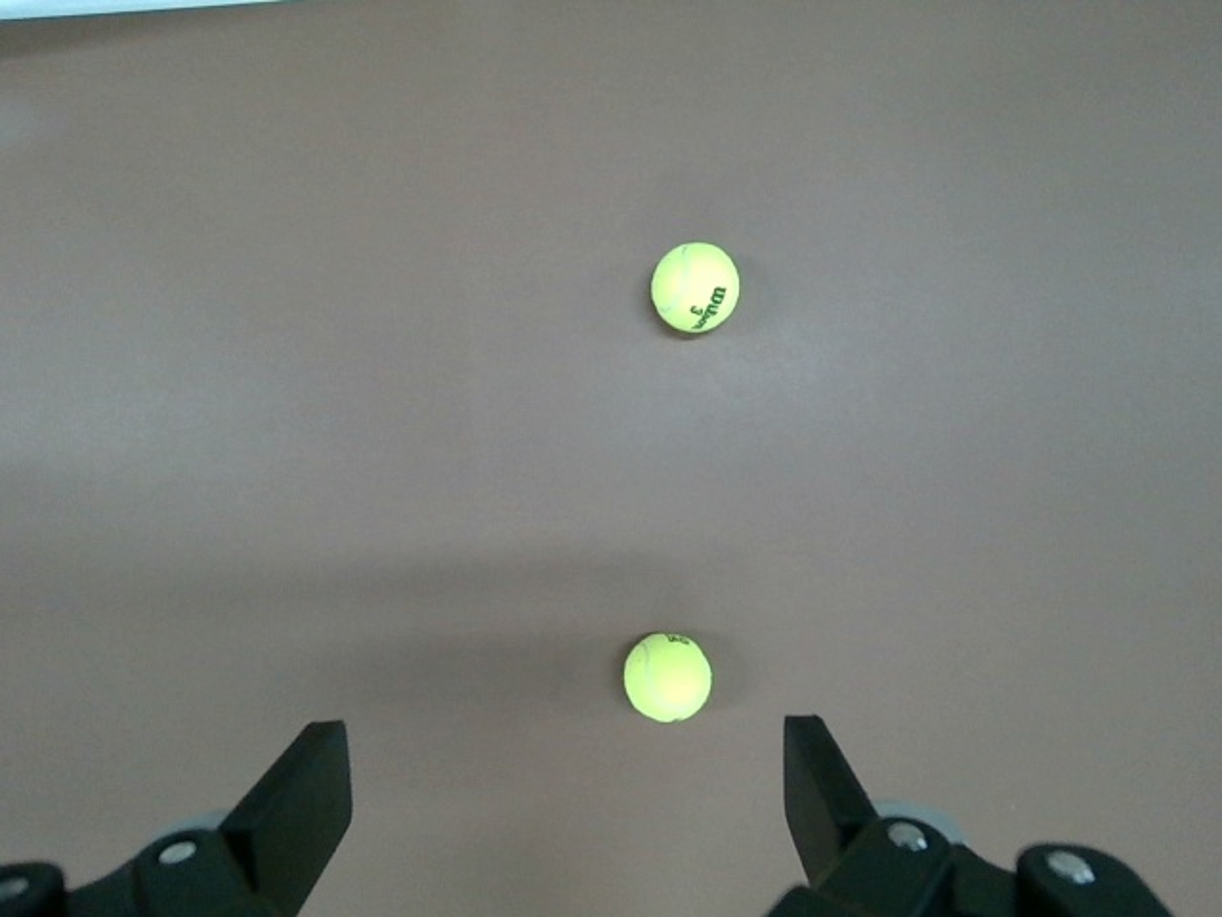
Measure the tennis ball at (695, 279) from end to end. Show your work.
Actual size: about 6.6 cm
Opposite edges: (695, 243), (695, 331)
Apparent size = 331 - 243 = 88 px
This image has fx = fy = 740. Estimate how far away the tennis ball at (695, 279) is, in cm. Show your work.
Depth = focal length * actual size / apparent size = 740 * 6.6 / 88 = 55.5 cm
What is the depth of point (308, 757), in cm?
13.7
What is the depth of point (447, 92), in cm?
60.3
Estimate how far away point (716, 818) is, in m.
0.614
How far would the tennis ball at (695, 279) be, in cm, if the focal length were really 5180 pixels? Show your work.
Depth = focal length * actual size / apparent size = 5180 * 6.6 / 88 = 388.5 cm
